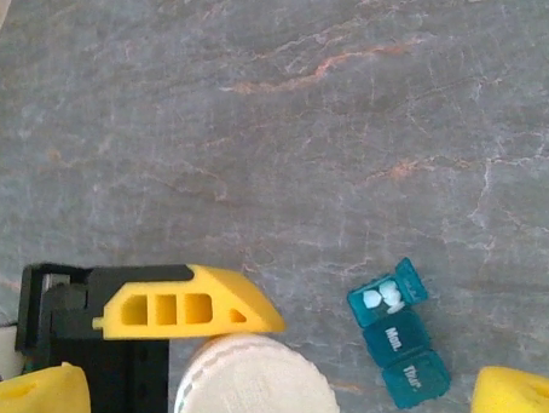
<question>Of the two, pixel 121,239 and the teal pill box at 399,351, which one is farther back?
A: the teal pill box at 399,351 B: pixel 121,239</question>
<answer>B: pixel 121,239</answer>
<question>Camera-to-pixel 443,190 range?
A: 159 cm B: 35 cm C: 74 cm D: 341 cm</question>
<answer>B: 35 cm</answer>
<question>depth of pixel 345,343
A: 75 cm B: 36 cm C: 17 cm D: 159 cm</question>
<answer>B: 36 cm</answer>
<question>closer one? pixel 259,212 / pixel 501,380
A: pixel 501,380 B: pixel 259,212</question>
<answer>A: pixel 501,380</answer>
<question>Estimate the distance from the camera to pixel 110,227.
A: 47 cm B: 80 cm</question>
<answer>A: 47 cm</answer>
